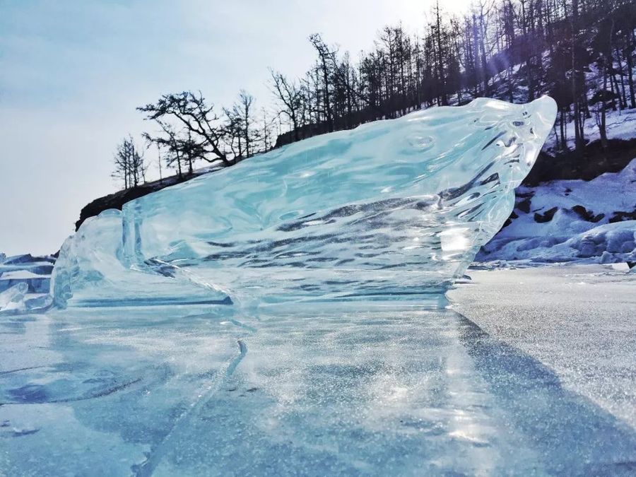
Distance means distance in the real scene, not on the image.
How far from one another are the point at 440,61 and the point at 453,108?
31275 millimetres

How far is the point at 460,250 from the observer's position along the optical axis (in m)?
2.14

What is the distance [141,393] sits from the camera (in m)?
0.77

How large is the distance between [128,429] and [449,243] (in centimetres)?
171

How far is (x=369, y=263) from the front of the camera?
212cm

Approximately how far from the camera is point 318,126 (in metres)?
26.0

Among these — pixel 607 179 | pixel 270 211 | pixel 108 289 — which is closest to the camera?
pixel 270 211

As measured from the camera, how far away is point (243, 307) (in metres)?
2.46

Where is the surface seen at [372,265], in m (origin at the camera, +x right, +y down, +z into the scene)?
(0.25, 0.12, 2.13)

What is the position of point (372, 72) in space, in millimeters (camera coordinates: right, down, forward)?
(3455, -10478, 29562)

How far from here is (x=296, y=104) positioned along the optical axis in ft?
75.5

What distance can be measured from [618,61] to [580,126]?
20.0 ft

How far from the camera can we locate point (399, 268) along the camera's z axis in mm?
2168

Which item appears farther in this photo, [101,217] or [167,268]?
[101,217]

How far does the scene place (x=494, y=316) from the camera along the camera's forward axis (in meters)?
1.69

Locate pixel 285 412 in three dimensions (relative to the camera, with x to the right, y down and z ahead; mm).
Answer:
(-45, 239, 645)

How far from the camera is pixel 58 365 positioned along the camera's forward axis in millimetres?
1026

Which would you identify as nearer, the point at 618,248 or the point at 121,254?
the point at 121,254

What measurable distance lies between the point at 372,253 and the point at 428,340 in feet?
3.01

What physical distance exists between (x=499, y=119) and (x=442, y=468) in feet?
5.18

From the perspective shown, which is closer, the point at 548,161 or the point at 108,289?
the point at 108,289

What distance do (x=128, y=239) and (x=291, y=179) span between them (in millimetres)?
778

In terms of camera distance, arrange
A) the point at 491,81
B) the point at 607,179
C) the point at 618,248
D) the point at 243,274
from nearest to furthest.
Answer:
1. the point at 243,274
2. the point at 618,248
3. the point at 607,179
4. the point at 491,81
